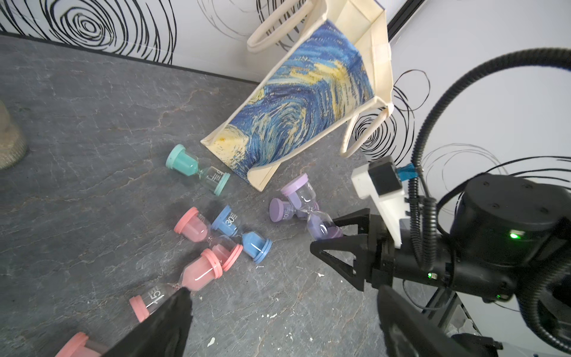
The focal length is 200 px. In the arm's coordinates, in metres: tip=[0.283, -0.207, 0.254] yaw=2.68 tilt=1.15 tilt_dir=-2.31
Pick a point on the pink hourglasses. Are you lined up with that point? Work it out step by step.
Pink hourglasses: at (197, 275)
Spot straight below the gripper: (190, 315)
Offset right in the image: about -0.007 m (measured parallel to the ground, though from here the point appears right of the landing spot)
Offset up in the image: about 0.043 m
Image right, in the arm's axes = (cos(yaw), sin(yaw)) = (cos(2.68), sin(2.68)) = (-0.895, 0.445)
Image up, in the arm's axes = (-sin(yaw), cos(yaw)) = (-0.445, -0.895)
Move = offset right * image right + offset up * image up = -0.007 * (-0.895, 0.445) + 0.043 * (-0.445, -0.895) = (-0.013, -0.042) m
Target = tip + move = (0.283, -0.207) + (-0.013, -0.042) = (0.270, -0.249) m
Length of the move = sqrt((-0.013)^2 + (-0.042)^2) = 0.044 m
Lined up (within 0.02 m)? 0.044 >= 0.02, so no
